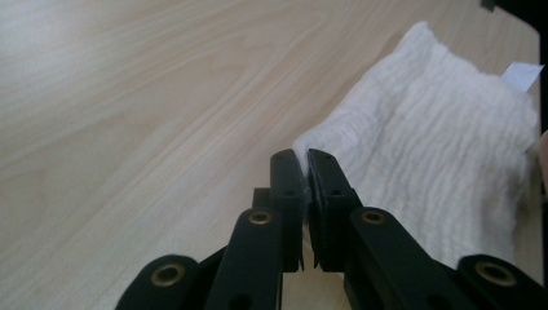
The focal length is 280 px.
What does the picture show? A black two-fingered gripper is at the corner of a white, crinkled cloth on a light wood-grain surface.
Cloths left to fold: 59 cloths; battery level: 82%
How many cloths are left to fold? 59 cloths.
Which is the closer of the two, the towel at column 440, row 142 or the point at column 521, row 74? towel at column 440, row 142
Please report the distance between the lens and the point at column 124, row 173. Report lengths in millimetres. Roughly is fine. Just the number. 141
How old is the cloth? Can't tell from the photo.
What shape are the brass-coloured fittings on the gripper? Round, like rings.
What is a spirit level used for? Checking if a surface is level.
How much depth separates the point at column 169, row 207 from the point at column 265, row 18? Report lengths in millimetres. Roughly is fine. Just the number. 108
